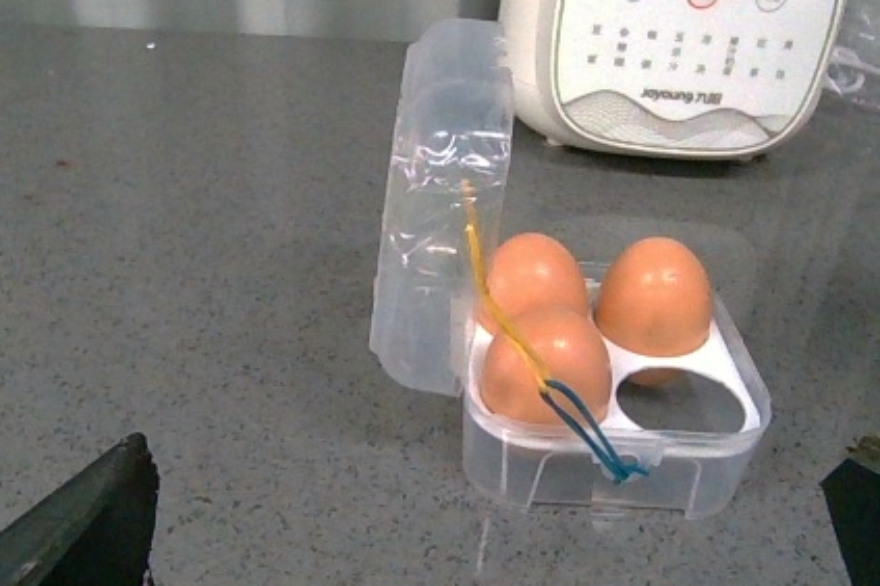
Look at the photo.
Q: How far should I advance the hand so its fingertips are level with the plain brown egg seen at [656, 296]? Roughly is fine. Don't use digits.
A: Eighteen centimetres
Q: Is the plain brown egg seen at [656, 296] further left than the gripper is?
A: No
